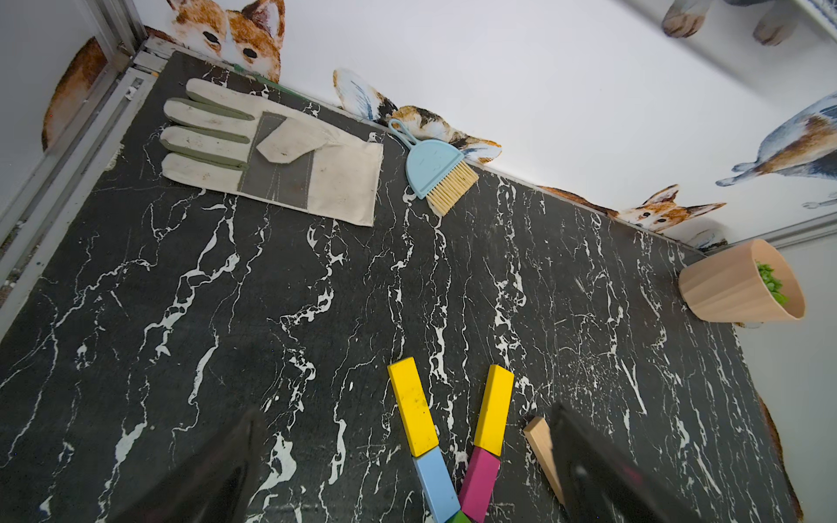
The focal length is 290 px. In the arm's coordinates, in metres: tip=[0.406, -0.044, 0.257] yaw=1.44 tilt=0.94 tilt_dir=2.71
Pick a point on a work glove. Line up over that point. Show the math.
Work glove: at (248, 147)
Spot straight below the gripper: (321, 400)
Error right in the picture ≈ -0.116 m
Error up in the picture ≈ 0.260 m
Picture right, in the arm's axes = (cos(yaw), sin(yaw)) = (cos(1.44), sin(1.44)) = (0.130, 0.991)
Picture up, in the arm's axes = (-sin(yaw), cos(yaw)) = (-0.991, 0.130)
Move = error right × picture right + error up × picture up = -0.116 × (0.130, 0.991) + 0.260 × (-0.991, 0.130) = (-0.273, -0.081) m
New position = tip + move = (0.406, -0.044) + (-0.273, -0.081) = (0.133, -0.125) m
Distance to move = √((-0.273)² + (-0.081)²) = 0.285 m
Lined up already (within 0.02 m)? 0.285 ≥ 0.02, so no
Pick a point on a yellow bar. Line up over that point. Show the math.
Yellow bar: at (414, 409)
Spot straight below the gripper: (321, 400)
Error right in the picture ≈ 0.097 m
Error up in the picture ≈ -0.009 m
Picture right, in the arm's axes = (cos(yaw), sin(yaw)) = (cos(1.44), sin(1.44)) = (0.130, 0.991)
Picture up, in the arm's axes = (-sin(yaw), cos(yaw)) = (-0.991, 0.130)
Move = error right × picture right + error up × picture up = 0.097 × (0.130, 0.991) + (-0.009) × (-0.991, 0.130) = (0.022, 0.095) m
New position = tip + move = (0.406, -0.044) + (0.022, 0.095) = (0.428, 0.051) m
Distance to move = √(0.022² + 0.095²) = 0.098 m
Lined up already (within 0.02 m)? 0.098 ≥ 0.02, so no
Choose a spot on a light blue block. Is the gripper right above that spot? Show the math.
Light blue block: at (437, 485)
Spot straight below the gripper: (321, 400)
Error right in the picture ≈ 0.123 m
Error up in the picture ≈ -0.076 m
Picture right, in the arm's axes = (cos(yaw), sin(yaw)) = (cos(1.44), sin(1.44)) = (0.130, 0.991)
Picture up, in the arm's axes = (-sin(yaw), cos(yaw)) = (-0.991, 0.130)
Move = error right × picture right + error up × picture up = 0.123 × (0.130, 0.991) + (-0.076) × (-0.991, 0.130) = (0.091, 0.112) m
New position = tip + move = (0.406, -0.044) + (0.091, 0.112) = (0.497, 0.068) m
Distance to move = √(0.091² + 0.112²) = 0.144 m
Lined up (within 0.02 m)? 0.144 ≥ 0.02, so no
